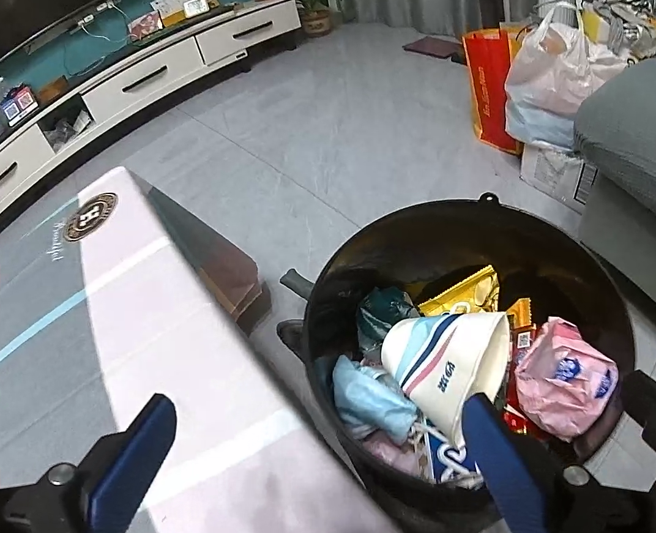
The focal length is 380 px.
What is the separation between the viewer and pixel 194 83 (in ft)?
5.491

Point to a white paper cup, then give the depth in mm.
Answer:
(447,373), 234 mm

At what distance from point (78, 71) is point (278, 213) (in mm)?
1460

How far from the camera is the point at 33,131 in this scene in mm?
1217

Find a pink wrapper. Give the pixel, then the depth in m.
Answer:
(566, 385), 0.196 m

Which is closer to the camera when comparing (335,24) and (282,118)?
(282,118)

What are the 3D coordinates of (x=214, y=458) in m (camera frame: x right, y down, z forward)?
(-0.066, 0.112, 0.192)

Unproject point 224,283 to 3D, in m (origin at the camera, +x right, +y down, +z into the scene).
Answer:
(-0.179, 0.028, 0.633)

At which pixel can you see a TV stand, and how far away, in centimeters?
(137,85), 146.6 centimeters

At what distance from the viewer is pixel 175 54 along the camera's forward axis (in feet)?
4.892

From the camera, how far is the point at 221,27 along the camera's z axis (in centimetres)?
155.1

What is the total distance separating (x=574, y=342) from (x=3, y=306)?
56.1cm

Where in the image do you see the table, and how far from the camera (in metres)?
(101, 342), 0.262 metres

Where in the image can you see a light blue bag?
[364, 398]

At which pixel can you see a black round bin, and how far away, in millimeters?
(462,220), 296 millimeters

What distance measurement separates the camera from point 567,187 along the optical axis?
2.607ft

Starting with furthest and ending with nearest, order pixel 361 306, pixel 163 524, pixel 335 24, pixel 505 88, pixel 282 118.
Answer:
1. pixel 335 24
2. pixel 282 118
3. pixel 505 88
4. pixel 361 306
5. pixel 163 524

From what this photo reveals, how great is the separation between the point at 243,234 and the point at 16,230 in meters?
1.251

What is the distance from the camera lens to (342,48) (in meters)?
1.820

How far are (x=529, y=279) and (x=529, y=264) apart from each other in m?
0.015

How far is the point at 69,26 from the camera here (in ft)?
4.058

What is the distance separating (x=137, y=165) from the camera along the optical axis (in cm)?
137.2

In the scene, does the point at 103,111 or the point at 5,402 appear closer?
the point at 5,402
